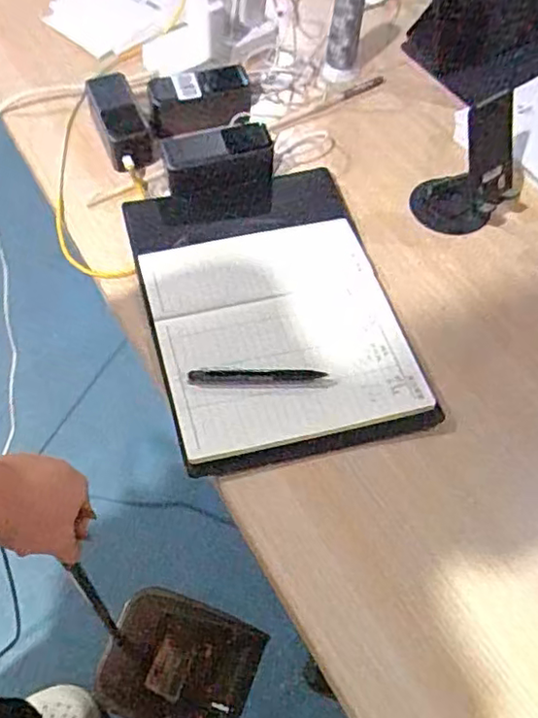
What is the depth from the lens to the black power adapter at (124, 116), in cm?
77.7
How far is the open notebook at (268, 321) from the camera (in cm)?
66.2
